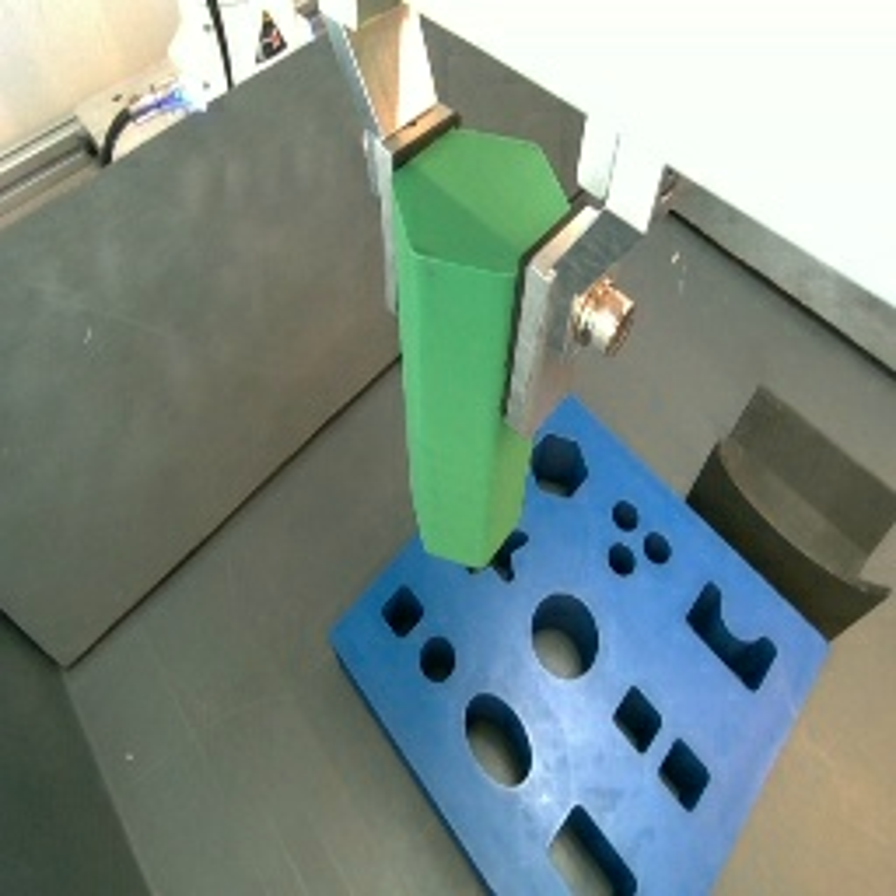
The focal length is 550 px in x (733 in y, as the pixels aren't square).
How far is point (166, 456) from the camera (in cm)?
39.7
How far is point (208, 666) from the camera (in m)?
0.39
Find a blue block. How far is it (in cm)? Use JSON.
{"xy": [635, 764], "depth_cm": 31.6}
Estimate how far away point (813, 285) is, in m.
0.53
